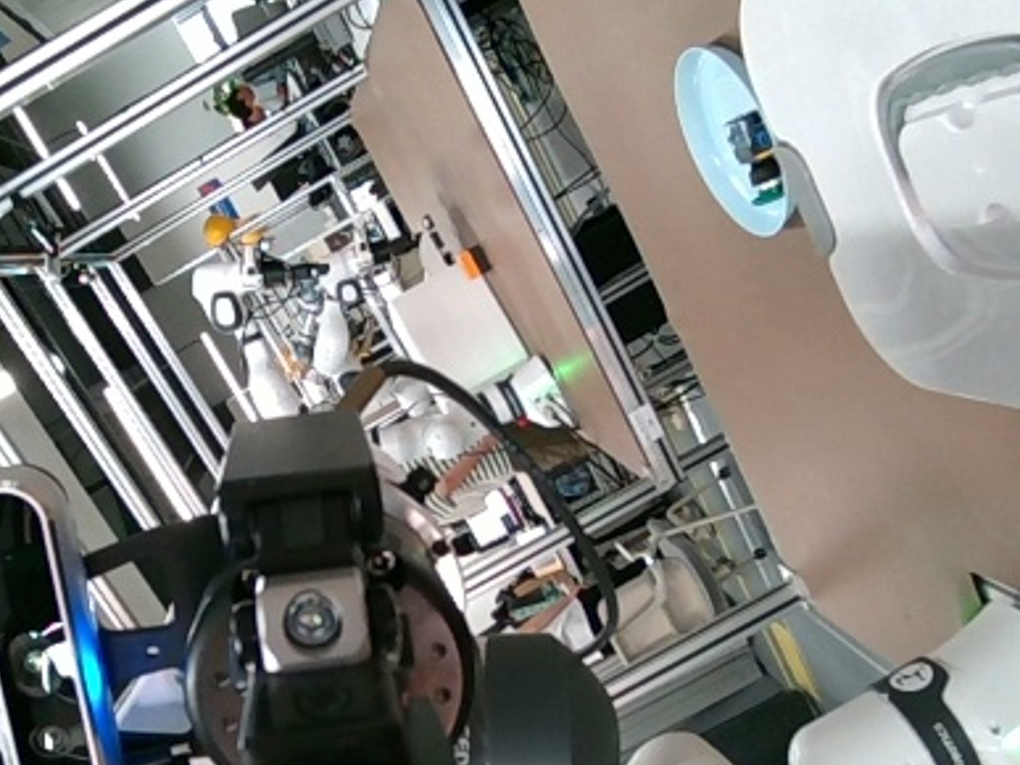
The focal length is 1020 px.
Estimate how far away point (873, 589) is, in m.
1.278
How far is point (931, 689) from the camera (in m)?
0.882
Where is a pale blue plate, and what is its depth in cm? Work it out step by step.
Location: (710, 80)
Opposite edges: (695, 47), (762, 236)
Size in pixels = sqrt((762 - 695)**2 + (236 - 47)**2) = 201 px
True size ~ 18.7 cm
Distance from the camera = focal length * true size / size in pixels = 1020 * 18.7 / 201 = 94.9 cm
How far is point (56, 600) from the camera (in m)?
0.265
